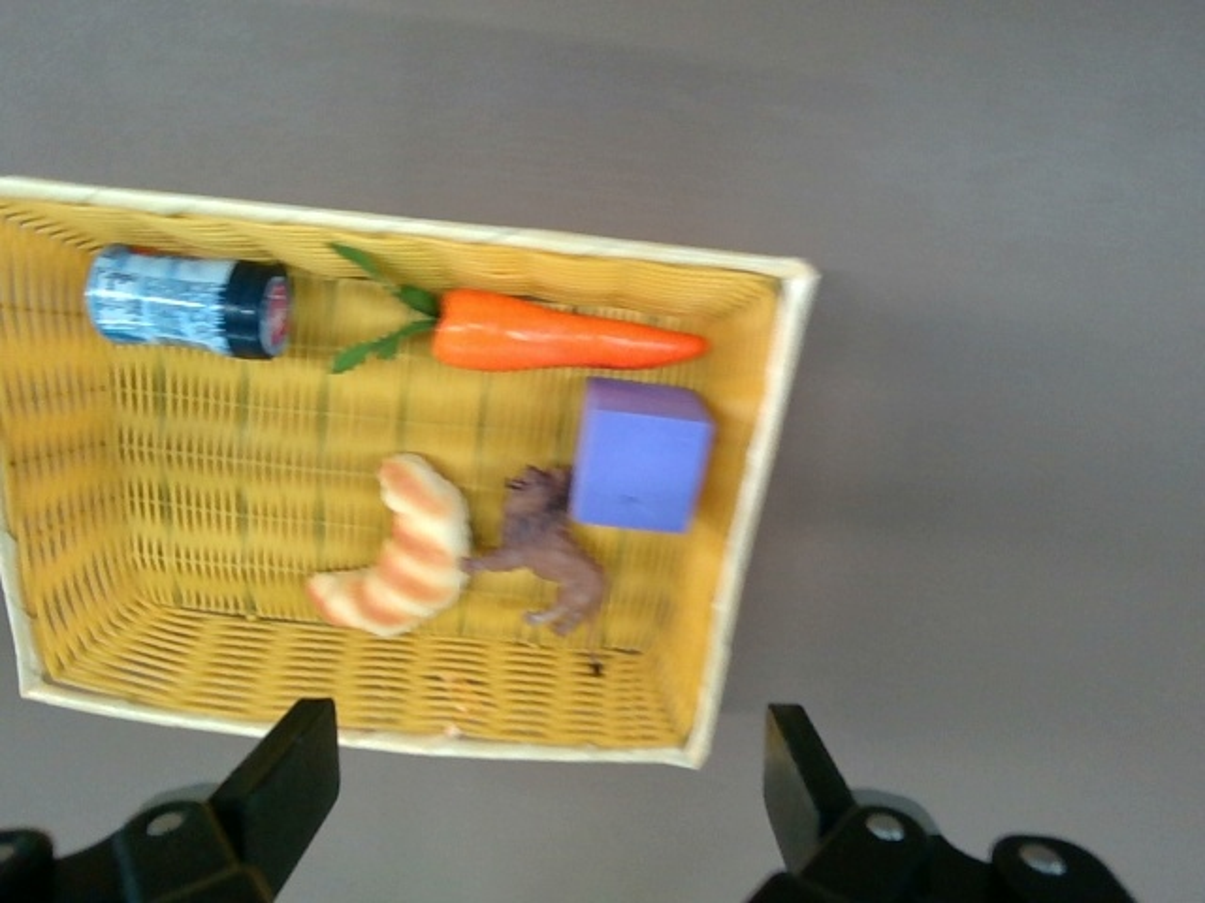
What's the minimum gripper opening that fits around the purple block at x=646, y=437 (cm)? 6.4 cm
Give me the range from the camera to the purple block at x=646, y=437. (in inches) 14.2 in
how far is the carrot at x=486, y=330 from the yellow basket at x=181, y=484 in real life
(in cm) 21.3 cm
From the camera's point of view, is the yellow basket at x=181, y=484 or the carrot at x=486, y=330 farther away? the yellow basket
